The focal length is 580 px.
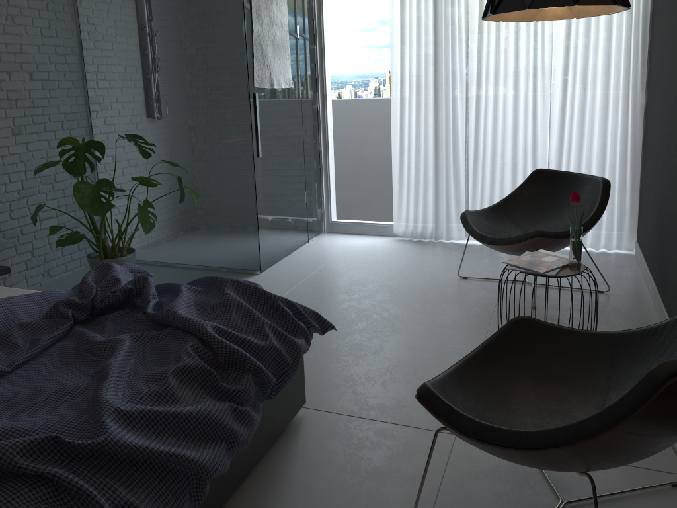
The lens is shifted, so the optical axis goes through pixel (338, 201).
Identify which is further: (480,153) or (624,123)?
(480,153)

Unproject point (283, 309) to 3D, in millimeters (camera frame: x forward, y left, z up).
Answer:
(1987, 188, -367)

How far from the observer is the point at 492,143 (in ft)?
14.8

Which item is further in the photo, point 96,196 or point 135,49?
point 135,49

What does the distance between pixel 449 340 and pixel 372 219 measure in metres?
2.23

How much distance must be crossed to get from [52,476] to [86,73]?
12.3ft

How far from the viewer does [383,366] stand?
274 cm

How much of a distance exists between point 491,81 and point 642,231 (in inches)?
60.1

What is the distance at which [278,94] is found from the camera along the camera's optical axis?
14.2ft

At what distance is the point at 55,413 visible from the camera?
146cm

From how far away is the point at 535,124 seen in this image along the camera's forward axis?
4.35 m

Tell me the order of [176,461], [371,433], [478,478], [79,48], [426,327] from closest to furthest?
[176,461] → [478,478] → [371,433] → [426,327] → [79,48]

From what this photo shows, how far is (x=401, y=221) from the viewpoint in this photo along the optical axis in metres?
4.91

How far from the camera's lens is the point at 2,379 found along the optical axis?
5.62ft

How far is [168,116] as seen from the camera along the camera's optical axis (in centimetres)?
419

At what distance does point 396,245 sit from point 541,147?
4.45ft

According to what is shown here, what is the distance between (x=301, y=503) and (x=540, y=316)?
1883 mm

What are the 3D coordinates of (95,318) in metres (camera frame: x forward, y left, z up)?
(2.08, 0.87, -0.42)

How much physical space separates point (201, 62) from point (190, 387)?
2875mm

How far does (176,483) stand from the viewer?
1.39m

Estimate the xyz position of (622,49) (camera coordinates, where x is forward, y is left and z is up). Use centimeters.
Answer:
(409, -199, 106)

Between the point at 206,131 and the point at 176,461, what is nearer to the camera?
the point at 176,461

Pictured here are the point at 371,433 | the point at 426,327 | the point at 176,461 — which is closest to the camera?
the point at 176,461
